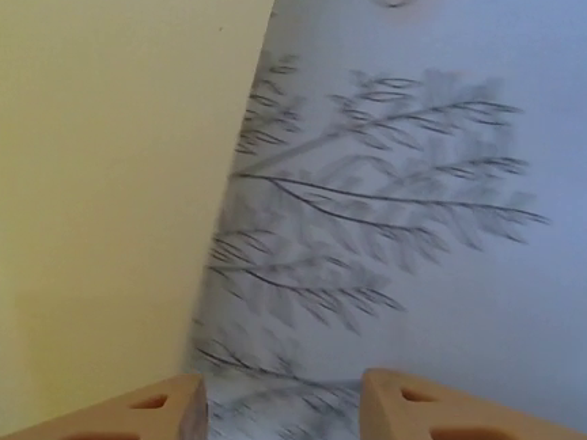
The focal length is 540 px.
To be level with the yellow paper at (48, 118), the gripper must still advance 4.2 centimetres.
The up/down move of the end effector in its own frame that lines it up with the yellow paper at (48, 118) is 3.8 centimetres up.
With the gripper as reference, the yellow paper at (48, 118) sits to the left.
